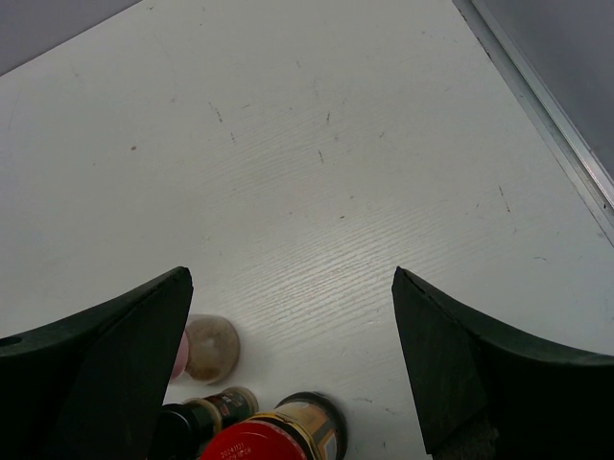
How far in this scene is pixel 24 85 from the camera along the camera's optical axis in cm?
51.6

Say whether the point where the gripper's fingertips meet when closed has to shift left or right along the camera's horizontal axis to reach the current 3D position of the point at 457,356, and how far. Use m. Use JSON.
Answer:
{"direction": "right", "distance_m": 0.041}

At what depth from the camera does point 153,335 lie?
114mm

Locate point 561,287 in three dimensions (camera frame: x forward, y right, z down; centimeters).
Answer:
(29.6, 20.2, 4.2)

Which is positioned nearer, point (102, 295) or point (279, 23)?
point (102, 295)

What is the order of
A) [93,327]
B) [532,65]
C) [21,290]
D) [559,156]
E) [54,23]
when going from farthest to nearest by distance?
[54,23] > [21,290] > [532,65] > [559,156] > [93,327]

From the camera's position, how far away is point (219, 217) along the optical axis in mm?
389

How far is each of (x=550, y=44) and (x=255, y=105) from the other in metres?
0.296

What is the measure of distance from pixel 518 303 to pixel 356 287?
13.2cm

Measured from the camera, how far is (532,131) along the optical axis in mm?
332

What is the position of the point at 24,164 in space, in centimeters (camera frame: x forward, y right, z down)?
(48.0, -36.5, -9.2)

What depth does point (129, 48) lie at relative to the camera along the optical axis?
48.5cm

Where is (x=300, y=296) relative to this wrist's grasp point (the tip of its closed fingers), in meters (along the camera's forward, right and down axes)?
(0.198, 0.000, 0.040)

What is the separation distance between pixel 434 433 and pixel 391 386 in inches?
8.70

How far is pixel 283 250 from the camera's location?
36.3 centimetres

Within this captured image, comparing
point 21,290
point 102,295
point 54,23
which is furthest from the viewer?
point 54,23

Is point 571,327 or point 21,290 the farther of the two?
point 21,290

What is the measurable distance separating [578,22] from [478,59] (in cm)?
8.0

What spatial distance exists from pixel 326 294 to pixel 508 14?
339 mm

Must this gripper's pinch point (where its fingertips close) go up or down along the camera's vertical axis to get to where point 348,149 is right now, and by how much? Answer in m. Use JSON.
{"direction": "up", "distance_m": 0.101}

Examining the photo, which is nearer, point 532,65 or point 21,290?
point 532,65

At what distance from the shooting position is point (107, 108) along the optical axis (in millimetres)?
467

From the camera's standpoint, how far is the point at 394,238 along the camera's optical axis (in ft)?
1.112

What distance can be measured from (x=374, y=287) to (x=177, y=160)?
0.259 m

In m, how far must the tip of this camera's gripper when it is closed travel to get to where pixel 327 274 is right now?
0.199

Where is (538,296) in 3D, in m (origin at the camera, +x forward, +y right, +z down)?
(0.298, 0.185, 0.049)

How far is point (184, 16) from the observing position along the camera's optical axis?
0.475m
